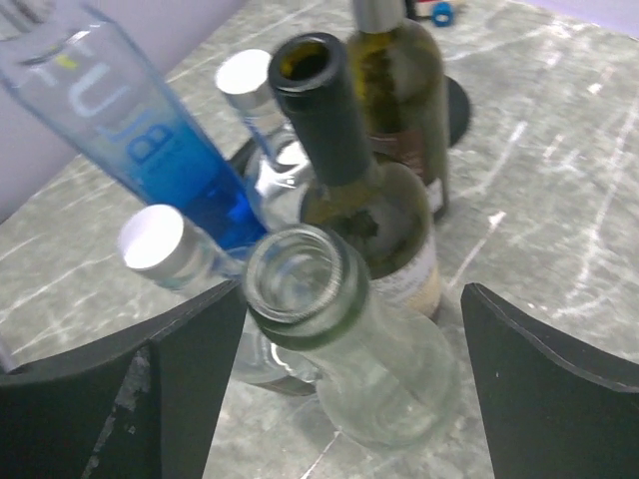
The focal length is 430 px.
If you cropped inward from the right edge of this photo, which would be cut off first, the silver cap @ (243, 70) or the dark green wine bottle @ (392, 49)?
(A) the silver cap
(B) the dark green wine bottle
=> B
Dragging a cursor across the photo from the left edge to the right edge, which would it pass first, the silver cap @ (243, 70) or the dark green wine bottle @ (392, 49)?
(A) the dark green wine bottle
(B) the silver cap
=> B
